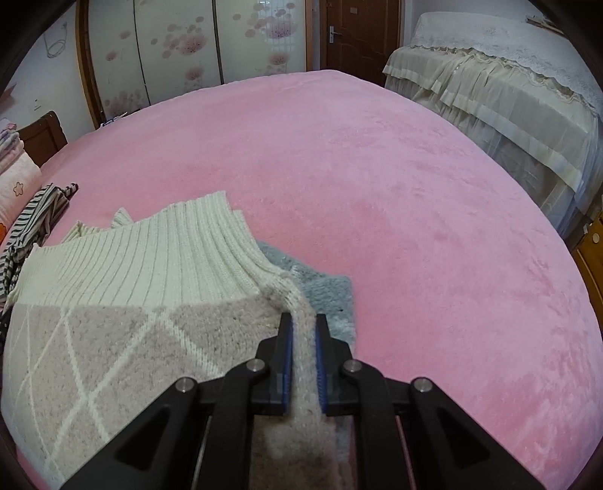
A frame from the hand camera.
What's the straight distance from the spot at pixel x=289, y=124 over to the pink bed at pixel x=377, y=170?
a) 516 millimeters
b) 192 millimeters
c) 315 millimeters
b)
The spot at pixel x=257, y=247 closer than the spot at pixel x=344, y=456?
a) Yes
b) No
b)
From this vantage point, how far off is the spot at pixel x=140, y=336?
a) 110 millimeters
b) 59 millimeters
a)
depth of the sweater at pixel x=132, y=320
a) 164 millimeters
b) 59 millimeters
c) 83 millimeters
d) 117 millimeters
d)
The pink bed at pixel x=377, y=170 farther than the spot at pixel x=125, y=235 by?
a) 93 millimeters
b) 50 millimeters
b)
